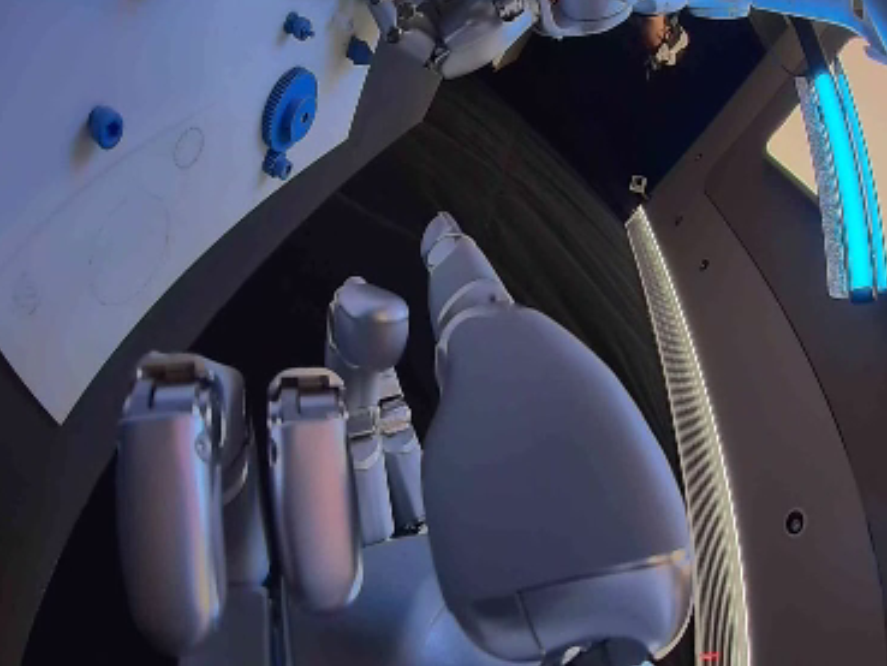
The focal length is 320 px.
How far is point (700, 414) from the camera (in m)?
1.285
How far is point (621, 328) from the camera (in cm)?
153.4
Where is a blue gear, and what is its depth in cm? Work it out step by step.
Location: (292, 104)
Endpoints: (274, 150), (306, 69)
Size in pixels = √((306 - 274)² + (150 - 69)²) = 87 px
Real size ≈ 5.8 cm
Depth = focal length × real size / size in pixels = 320 × 5.8 / 87 = 21.3 cm
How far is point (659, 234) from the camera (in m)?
2.107
